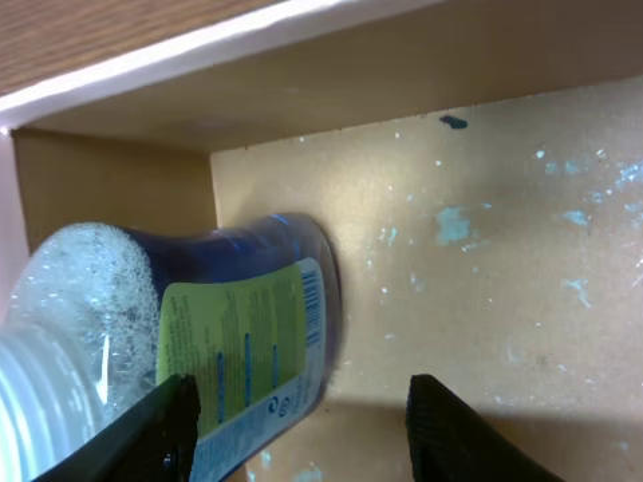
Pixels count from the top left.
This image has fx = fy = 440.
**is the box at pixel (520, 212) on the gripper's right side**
yes

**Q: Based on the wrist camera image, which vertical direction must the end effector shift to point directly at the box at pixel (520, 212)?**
up

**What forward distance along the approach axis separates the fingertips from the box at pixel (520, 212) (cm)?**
6.6 cm

